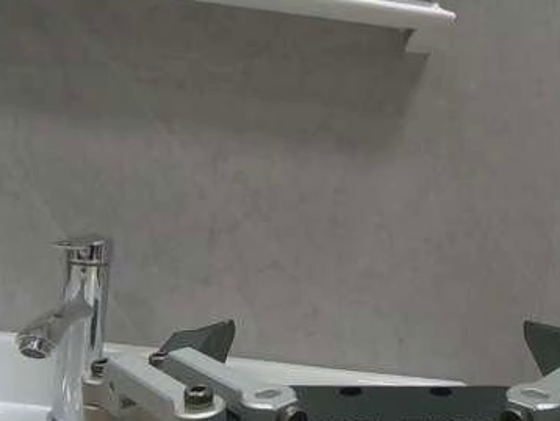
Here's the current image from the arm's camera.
<question>Please tell me the depth of pixel <409, 244> as seen from the camera.
[1] 1.094 m [2] 0.657 m</question>
<answer>2</answer>
<question>What is the Euclidean distance between pixel <518, 257> and pixel <122, 55>?
[1] 0.243 m [2] 0.483 m [3] 0.123 m</question>
<answer>2</answer>
<question>How far from the camera would you say pixel <269, 326> is?
[1] 0.427 m [2] 1.052 m [3] 0.272 m [4] 0.670 m</question>
<answer>4</answer>
<question>camera to pixel <302, 287> distance pls
[1] 0.667 m [2] 1.964 m [3] 1.144 m [4] 3.371 m</question>
<answer>1</answer>
